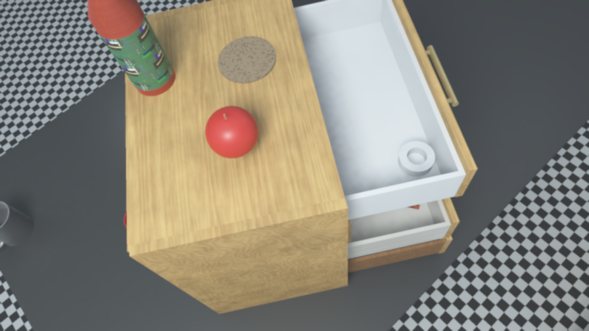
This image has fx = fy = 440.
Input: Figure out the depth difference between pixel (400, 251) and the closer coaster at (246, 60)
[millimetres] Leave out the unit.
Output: 213
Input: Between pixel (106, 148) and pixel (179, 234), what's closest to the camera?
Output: pixel (179, 234)
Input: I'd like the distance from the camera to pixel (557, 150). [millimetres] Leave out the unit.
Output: 1120
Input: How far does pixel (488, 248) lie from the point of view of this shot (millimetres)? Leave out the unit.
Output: 1944
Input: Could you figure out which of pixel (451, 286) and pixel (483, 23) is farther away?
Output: pixel (451, 286)
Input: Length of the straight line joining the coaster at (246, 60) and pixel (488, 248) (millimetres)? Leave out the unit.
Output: 1617
